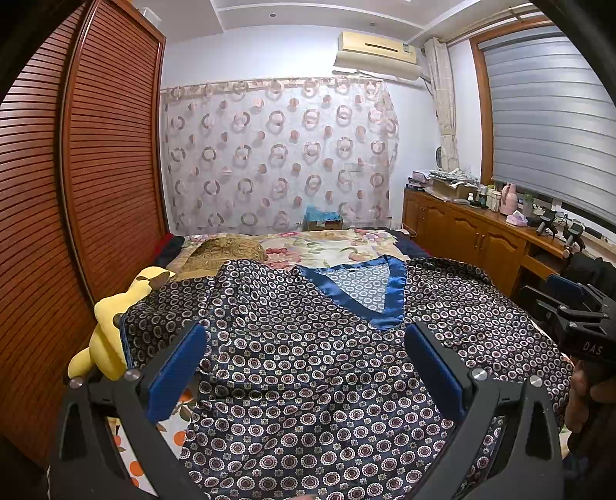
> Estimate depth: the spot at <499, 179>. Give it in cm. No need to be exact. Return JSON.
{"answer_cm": 143}
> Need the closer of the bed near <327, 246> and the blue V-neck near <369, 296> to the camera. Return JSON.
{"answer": "blue V-neck"}
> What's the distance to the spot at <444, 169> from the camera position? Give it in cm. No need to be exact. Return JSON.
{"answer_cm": 189}
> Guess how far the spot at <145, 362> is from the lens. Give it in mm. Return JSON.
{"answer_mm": 256}
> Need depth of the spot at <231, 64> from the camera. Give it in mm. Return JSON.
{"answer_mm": 1602}
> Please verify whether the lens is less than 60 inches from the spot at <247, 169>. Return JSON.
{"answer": false}
